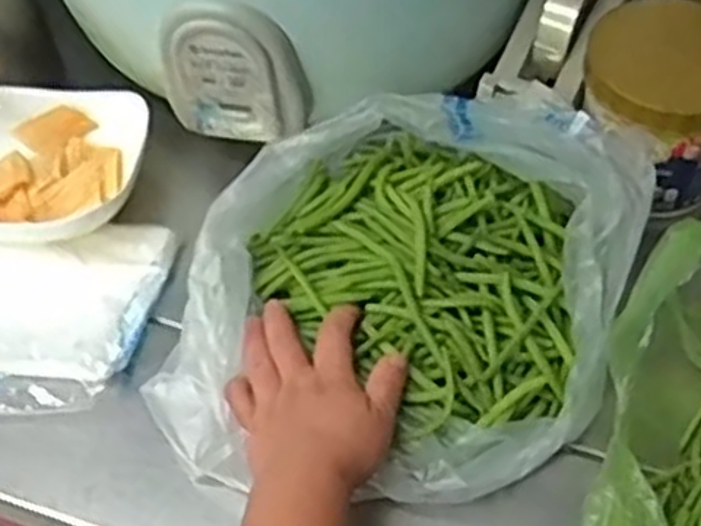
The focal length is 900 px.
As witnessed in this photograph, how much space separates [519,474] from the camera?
47.7 cm

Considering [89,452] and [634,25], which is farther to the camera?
[634,25]

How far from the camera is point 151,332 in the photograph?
0.631 m

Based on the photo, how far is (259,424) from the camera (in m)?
0.516

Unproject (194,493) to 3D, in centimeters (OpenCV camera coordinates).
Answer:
(-9.4, 14.1, 56.0)

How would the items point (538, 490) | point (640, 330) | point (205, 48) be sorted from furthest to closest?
point (205, 48), point (538, 490), point (640, 330)

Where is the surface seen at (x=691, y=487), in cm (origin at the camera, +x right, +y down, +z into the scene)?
(20.7, 13.6, 52.2)

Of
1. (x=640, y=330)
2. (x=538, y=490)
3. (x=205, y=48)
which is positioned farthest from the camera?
(x=205, y=48)

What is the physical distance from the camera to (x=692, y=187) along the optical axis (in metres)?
0.639

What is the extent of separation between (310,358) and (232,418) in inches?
2.27

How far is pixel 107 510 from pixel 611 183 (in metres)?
0.364

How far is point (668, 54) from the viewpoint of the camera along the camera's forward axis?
661 mm

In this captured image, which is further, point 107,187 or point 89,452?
point 107,187

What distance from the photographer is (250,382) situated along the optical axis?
53.8 cm

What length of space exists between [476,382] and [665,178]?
220 millimetres

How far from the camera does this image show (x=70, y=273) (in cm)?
64.6

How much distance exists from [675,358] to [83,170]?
449 millimetres

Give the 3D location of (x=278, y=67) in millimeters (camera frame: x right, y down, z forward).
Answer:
(-48, -133, 634)

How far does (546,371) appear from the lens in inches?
21.30

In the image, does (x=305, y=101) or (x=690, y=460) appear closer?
(x=690, y=460)

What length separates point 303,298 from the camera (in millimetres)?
579

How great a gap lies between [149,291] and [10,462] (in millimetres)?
138

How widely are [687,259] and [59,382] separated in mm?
396
